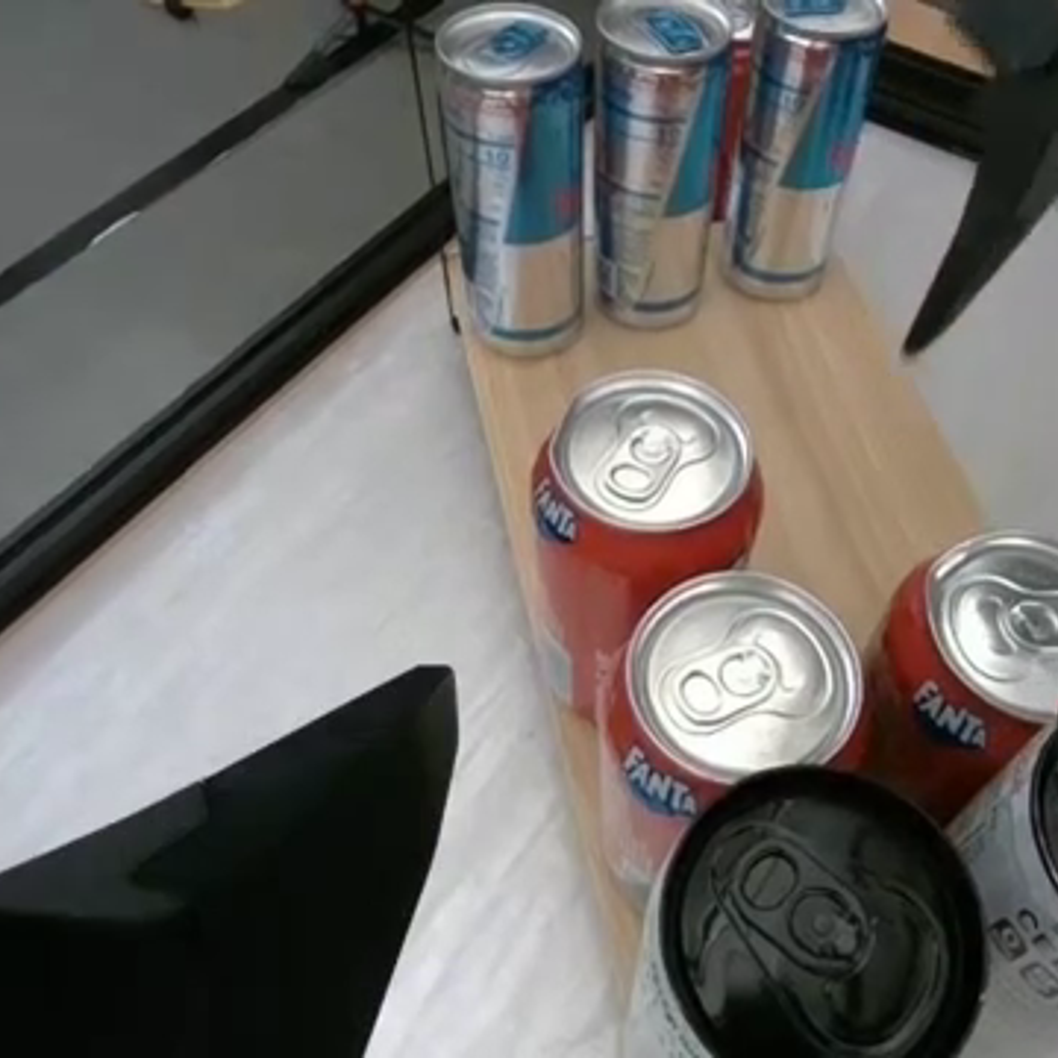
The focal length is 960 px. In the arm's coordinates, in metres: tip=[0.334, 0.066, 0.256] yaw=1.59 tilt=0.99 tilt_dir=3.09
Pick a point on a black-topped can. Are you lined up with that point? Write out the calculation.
Black-topped can: at (809, 894)
Spot straight below the gripper: (692, 870)
Gap right in the image ≈ 0.019 m
Gap up in the image ≈ -0.003 m
Image right, in the arm's axes = (cos(yaw), sin(yaw)) = (cos(1.59), sin(1.59)) = (-0.019, 1.000)
Image up, in the arm's axes = (-sin(yaw), cos(yaw)) = (-1.000, -0.019)
Move = gap right * image right + gap up * image up = 0.019 * (-0.019, 1.000) + (-0.003) * (-1.000, -0.019) = (0.003, 0.019) m
Goal = tip + move = (0.334, 0.066) + (0.003, 0.019) = (0.337, 0.085) m
Distance to move = sqrt(0.003^2 + 0.019^2) = 0.019 m
Lined up (within 0.02 m)? 0.019 < 0.02, so yes
